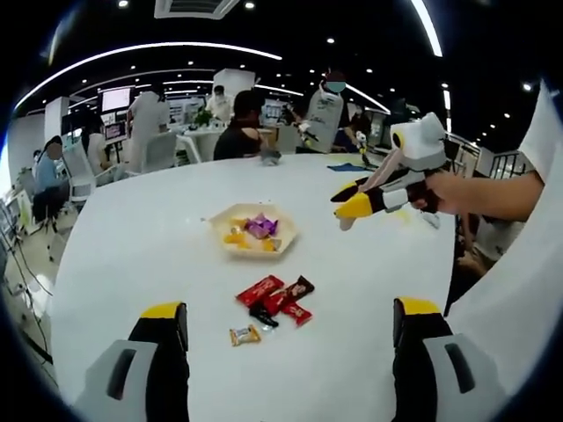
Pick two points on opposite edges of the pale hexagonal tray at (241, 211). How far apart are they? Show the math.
Real size ≈ 20.2 cm
Edges: (214, 230), (297, 230)
Size in pixels = 297 − 214 = 83 px
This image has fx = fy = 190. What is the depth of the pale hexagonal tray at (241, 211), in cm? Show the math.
Distance from the camera = focal length × real size ÷ size in pixels = 190 × 20.2 ÷ 83 = 46.2 cm
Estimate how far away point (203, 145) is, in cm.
256.8
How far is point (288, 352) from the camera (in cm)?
21.3
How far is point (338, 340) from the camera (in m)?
0.23
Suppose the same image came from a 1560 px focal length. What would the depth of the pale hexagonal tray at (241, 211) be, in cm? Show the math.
Distance from the camera = focal length × real size ÷ size in pixels = 1560 × 20.2 ÷ 83 = 379.7 cm
